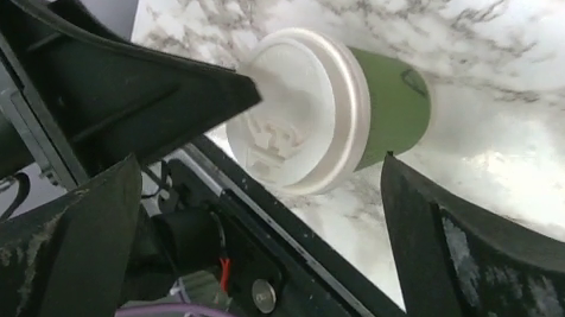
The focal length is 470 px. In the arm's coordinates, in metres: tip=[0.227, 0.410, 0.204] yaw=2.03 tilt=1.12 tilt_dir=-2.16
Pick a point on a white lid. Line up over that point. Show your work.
White lid: at (300, 141)
Where the gripper would land: (491, 146)
Error right in the image ≈ -0.048 m
Error up in the image ≈ 0.006 m
Image right, in the arm's axes = (cos(yaw), sin(yaw)) = (cos(2.03), sin(2.03)) = (-0.443, 0.896)
Image up, in the arm's axes = (-sin(yaw), cos(yaw)) = (-0.896, -0.443)
Move = error right × image right + error up × image up = -0.048 × (-0.443, 0.896) + 0.006 × (-0.896, -0.443) = (0.016, -0.046) m
Target = tip + move = (0.227, 0.410) + (0.016, -0.046) = (0.243, 0.364) m
Distance to move = √(0.016² + (-0.046)²) = 0.049 m
Lined up before the move (within 0.02 m)? 0.049 ≥ 0.02, so no
